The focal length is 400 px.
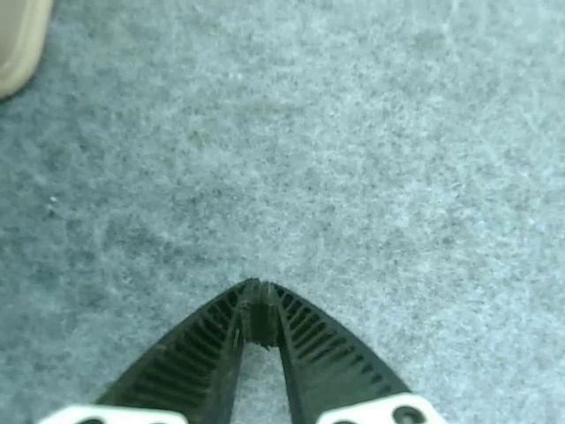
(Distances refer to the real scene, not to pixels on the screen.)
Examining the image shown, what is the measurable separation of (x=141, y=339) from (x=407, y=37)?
0.135 m

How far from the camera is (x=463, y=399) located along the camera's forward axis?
5.32 inches

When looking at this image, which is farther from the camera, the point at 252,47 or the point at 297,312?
the point at 252,47

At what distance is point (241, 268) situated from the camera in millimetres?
129

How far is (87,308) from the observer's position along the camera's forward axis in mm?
122

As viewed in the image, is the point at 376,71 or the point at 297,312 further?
the point at 376,71

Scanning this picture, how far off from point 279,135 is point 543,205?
0.099m

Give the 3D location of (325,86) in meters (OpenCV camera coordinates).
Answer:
(0.012, -0.043, 0.136)

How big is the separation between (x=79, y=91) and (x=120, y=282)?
61 millimetres

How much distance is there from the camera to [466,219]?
0.461 ft

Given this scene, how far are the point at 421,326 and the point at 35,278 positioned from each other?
0.406 ft

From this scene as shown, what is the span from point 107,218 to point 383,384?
9.3cm

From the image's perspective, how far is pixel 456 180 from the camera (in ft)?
0.462

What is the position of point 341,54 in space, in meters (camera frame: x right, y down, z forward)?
(0.017, -0.055, 0.138)

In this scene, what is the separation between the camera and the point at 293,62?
13.5 centimetres

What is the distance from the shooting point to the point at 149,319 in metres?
0.124

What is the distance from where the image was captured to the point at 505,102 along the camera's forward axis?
0.145 metres

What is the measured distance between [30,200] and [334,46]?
4.32 inches

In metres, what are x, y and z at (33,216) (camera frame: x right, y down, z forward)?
(-0.078, 0.001, 0.122)

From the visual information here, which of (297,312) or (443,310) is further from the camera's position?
(443,310)

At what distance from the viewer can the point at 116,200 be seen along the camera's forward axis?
4.93 inches
